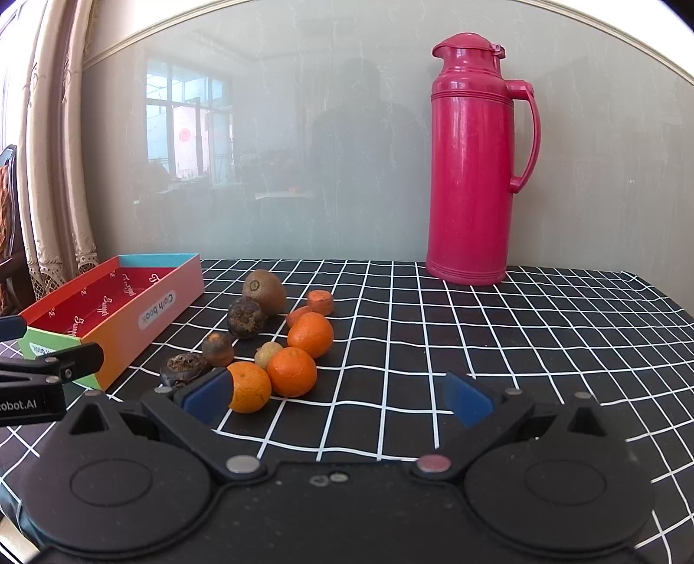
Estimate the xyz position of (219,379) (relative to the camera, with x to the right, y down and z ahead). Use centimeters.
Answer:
(-4.5, 3.2, 11.3)

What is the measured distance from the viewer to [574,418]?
6.5 centimetres

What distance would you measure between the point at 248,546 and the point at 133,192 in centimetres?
81.0

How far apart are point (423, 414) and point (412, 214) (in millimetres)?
417

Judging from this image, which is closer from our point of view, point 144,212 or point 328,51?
point 328,51

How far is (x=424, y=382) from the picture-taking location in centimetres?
26.7

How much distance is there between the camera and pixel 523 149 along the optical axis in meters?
0.482

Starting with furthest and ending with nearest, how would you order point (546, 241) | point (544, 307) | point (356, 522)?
1. point (546, 241)
2. point (544, 307)
3. point (356, 522)

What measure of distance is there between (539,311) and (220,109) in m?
0.661

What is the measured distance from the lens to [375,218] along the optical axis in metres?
0.579

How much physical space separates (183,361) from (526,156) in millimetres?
618

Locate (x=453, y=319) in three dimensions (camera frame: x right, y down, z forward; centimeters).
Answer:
(13.7, 3.0, 37.1)

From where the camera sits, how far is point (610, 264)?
0.520 m

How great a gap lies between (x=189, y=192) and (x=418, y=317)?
21.06 inches

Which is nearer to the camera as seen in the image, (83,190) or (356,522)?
(356,522)

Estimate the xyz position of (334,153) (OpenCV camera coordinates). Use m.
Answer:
(-0.011, -0.255, 0.545)

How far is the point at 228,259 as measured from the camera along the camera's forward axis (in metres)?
0.655

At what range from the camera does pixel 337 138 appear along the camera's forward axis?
1.749 ft

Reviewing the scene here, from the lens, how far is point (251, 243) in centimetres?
63.3

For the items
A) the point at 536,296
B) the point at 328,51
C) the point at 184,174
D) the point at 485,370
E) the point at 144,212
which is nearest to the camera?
the point at 485,370

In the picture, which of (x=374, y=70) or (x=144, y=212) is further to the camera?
(x=144, y=212)

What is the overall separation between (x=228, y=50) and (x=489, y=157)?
20.94 inches

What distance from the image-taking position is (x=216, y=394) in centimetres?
10.9
